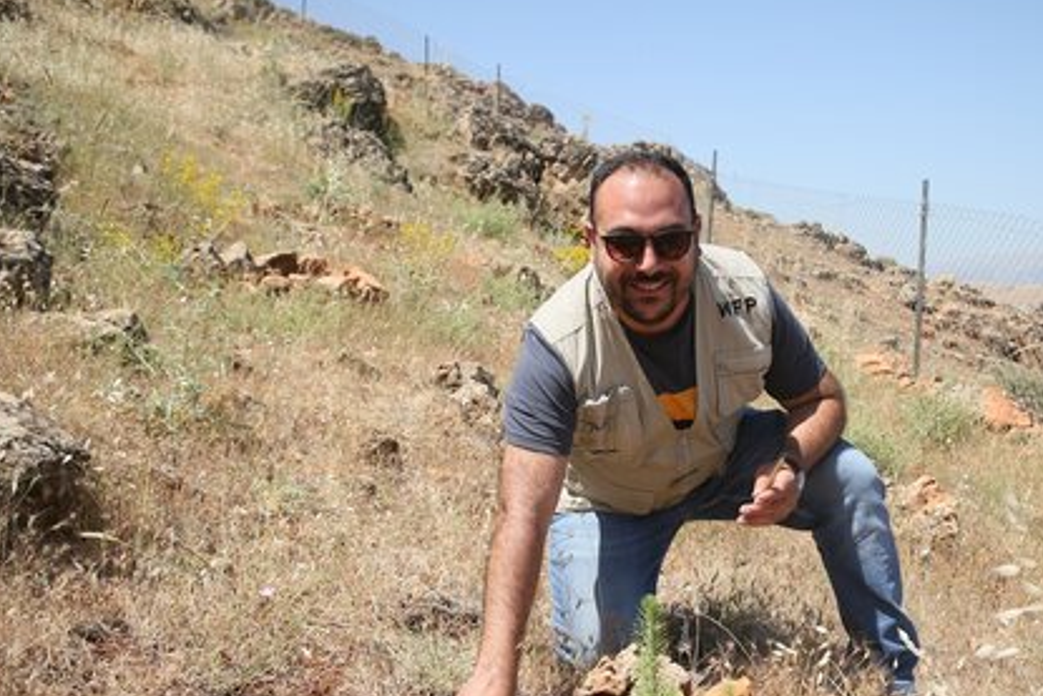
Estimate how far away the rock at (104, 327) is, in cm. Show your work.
Endpoints: (72, 327), (145, 326)
True size ≈ 33.5 cm
Apparent size = √((145 − 72)² + (327 − 326)²) = 73 px
Focal length ≈ 920 px
Depth = focal length × true size / apparent size = 920 × 33.5 / 73 = 422.2 cm
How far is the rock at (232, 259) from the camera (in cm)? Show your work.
Endpoints: (215, 257), (254, 257)
True size ≈ 25.3 cm
Apparent size = 254 − 215 = 39 px
Depth = focal length × true size / apparent size = 920 × 25.3 / 39 = 596.8 cm
